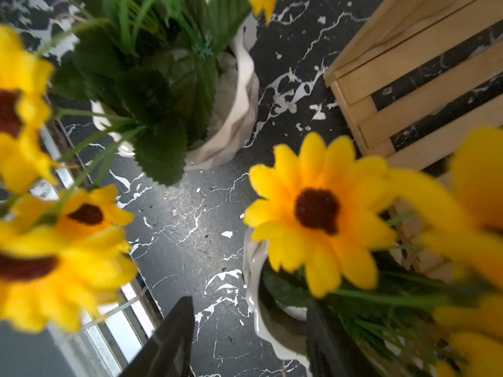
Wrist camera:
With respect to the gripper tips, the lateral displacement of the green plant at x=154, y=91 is 5cm left.
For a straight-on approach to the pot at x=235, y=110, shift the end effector 1cm left and 7cm up.
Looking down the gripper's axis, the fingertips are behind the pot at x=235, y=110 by 5cm.
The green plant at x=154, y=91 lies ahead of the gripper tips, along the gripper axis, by 5cm.
